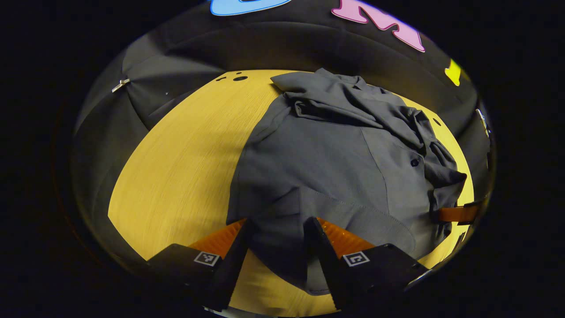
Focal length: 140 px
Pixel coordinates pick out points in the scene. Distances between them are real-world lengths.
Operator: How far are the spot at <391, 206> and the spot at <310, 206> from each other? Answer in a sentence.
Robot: distance from the spot at <391, 206> to the spot at <310, 206> is roughly 0.119 meters
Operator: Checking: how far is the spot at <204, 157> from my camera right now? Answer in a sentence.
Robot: The spot at <204, 157> lies at roughly 0.207 meters from the camera.
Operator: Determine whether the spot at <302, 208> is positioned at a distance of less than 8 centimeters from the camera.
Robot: no
